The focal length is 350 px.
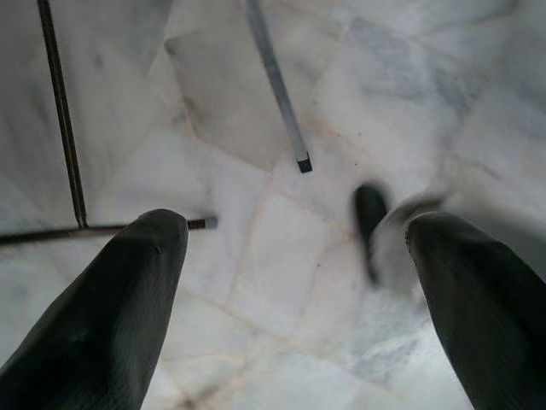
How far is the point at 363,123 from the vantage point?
61.5 cm

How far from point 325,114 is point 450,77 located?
0.221 meters

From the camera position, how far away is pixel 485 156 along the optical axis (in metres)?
0.587

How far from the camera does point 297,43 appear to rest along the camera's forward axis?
625 millimetres

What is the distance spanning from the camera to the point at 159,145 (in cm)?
67.4

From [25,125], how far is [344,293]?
78.5cm

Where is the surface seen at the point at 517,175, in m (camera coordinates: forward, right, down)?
(0.580, 0.405, -0.051)

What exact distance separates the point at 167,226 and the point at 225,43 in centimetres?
64.4

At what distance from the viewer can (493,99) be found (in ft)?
1.916

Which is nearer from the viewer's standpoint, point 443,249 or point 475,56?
point 443,249

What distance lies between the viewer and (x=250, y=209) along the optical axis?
25.67 inches

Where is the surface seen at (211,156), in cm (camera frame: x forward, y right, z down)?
(66.0, -12.4, -9.3)

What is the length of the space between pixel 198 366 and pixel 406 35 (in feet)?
2.374

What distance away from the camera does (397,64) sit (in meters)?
0.604

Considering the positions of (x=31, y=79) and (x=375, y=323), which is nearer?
(x=375, y=323)

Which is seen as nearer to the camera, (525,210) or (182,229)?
(182,229)

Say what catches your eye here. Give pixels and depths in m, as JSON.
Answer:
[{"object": "rack", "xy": [277, 85], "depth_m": 0.630}]

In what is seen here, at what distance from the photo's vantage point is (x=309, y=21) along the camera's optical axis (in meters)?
0.622
